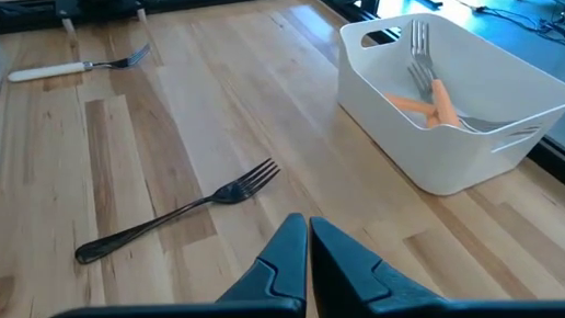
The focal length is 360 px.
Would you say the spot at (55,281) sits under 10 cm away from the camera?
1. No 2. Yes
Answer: 1
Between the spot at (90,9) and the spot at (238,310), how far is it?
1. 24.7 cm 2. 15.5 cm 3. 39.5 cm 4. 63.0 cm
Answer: 4
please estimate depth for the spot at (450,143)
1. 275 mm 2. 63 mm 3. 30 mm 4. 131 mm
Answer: 1
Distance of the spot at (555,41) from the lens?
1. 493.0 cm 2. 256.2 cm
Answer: 2
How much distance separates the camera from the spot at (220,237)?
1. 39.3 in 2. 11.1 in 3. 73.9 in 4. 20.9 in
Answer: 2
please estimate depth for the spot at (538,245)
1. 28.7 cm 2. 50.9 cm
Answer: 1
